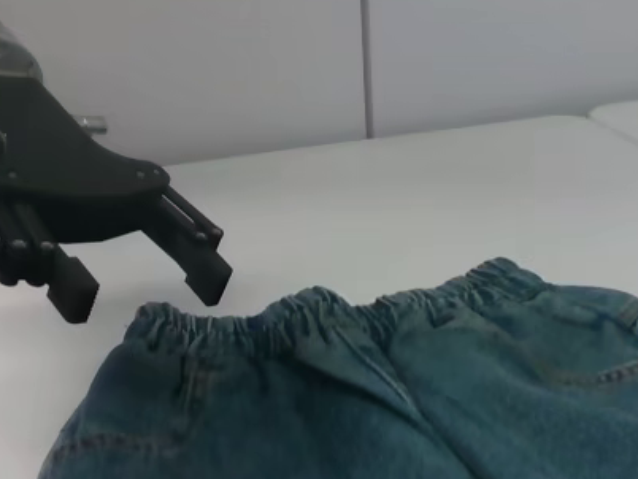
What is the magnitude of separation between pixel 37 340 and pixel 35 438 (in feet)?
0.330

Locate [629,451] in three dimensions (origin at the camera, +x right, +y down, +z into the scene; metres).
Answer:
(0.135, 0.092, 0.414)

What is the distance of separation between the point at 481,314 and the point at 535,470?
0.141 meters

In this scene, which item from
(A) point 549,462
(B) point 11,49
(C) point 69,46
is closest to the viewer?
(A) point 549,462

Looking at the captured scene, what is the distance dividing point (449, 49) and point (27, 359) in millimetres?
482

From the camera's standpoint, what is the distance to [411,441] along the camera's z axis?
1.421ft

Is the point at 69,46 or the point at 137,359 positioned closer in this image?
the point at 137,359

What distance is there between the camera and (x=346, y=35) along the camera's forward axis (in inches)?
32.82

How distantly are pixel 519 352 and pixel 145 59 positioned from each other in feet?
1.483

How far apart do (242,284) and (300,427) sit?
16.7cm

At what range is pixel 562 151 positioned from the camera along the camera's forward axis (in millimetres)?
794

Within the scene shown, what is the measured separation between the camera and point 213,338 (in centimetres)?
52.7

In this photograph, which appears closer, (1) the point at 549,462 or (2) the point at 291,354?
(1) the point at 549,462

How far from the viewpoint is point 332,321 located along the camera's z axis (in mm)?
522

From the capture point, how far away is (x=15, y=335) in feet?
1.862

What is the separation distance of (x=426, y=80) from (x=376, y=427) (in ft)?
1.586

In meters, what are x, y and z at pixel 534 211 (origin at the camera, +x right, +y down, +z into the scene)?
(0.153, -0.020, 0.682)

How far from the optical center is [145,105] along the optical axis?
2.707ft

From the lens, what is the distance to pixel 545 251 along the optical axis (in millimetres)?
623

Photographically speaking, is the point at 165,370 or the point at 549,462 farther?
the point at 165,370

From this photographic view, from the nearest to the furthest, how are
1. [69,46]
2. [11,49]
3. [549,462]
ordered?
[549,462] → [11,49] → [69,46]

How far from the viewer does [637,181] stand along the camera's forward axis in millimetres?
724

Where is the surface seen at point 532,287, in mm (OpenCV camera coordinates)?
(123, 28, 552)
